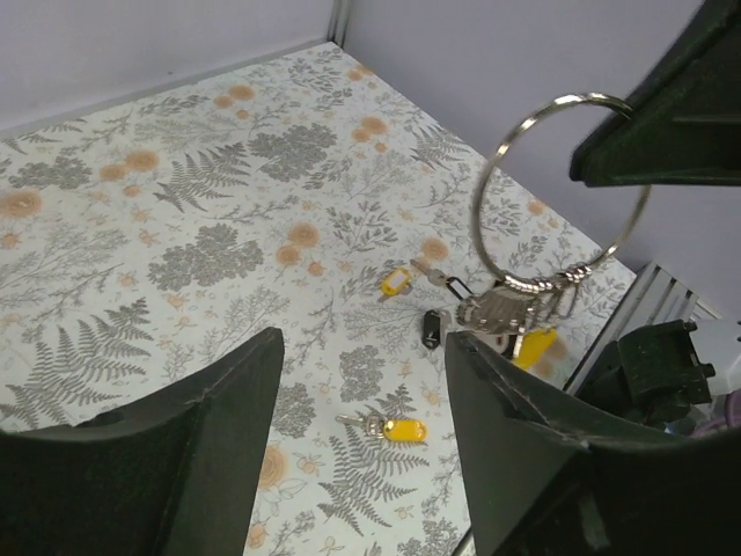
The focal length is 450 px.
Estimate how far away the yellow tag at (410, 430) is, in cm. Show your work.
True size ≈ 4.6 cm
Endpoints: (383, 430), (426, 430)
Apparent size = 426 - 383 = 43 px
Depth = focal length × true size / apparent size = 450 × 4.6 / 43 = 48.1 cm
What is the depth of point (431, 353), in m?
0.535
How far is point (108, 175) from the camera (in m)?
0.563
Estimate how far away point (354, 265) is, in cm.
58.0
